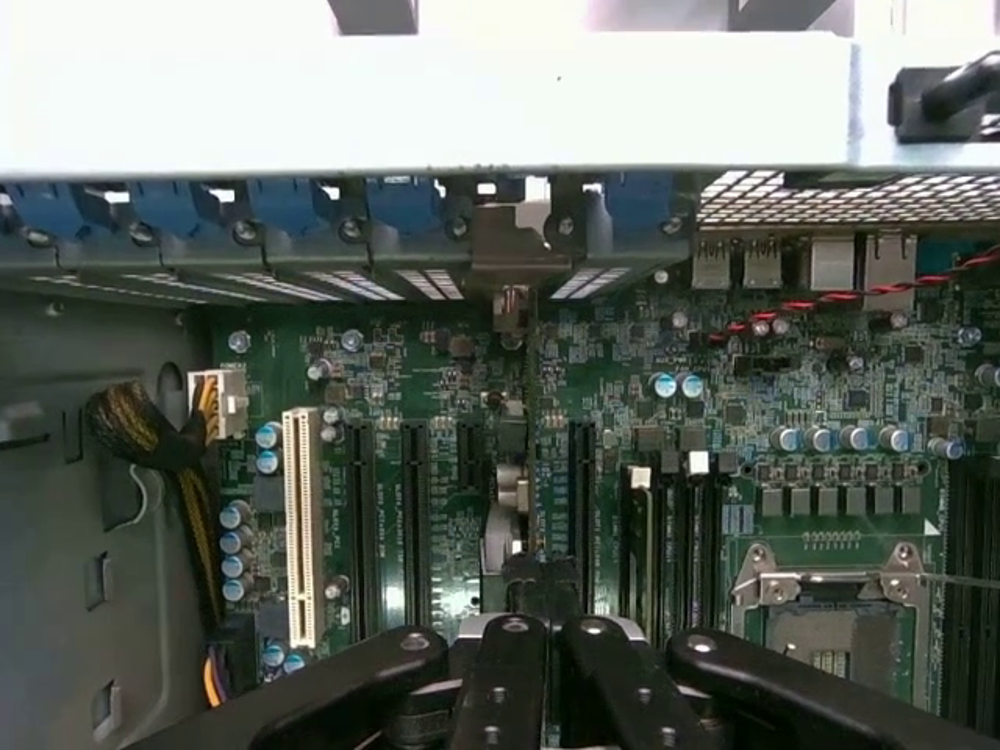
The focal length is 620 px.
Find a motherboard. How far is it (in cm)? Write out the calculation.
Pixel: (744, 483)
Endpoints: (219, 458), (948, 491)
Apparent span = sqrt((948 - 219)**2 + (491 - 458)**2) = 730 px
Real span ~ 27.3 cm
Depth = focal length * real span / apparent span = 620 * 27.3 / 730 = 23.2 cm
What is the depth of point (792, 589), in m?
0.229
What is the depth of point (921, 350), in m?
0.226
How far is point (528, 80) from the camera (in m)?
0.075
